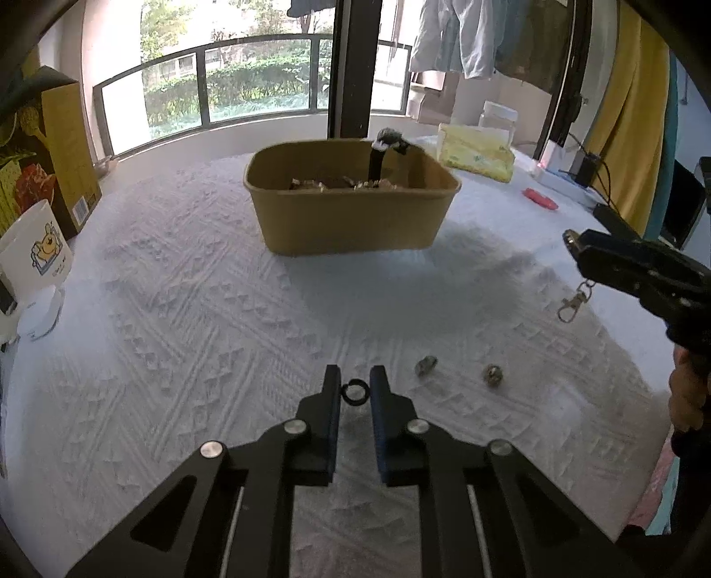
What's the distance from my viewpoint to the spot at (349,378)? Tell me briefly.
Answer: Looks like 0.140 m.
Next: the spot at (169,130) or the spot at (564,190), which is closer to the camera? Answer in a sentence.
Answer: The spot at (564,190) is nearer.
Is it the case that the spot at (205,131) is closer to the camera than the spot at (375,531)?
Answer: nope
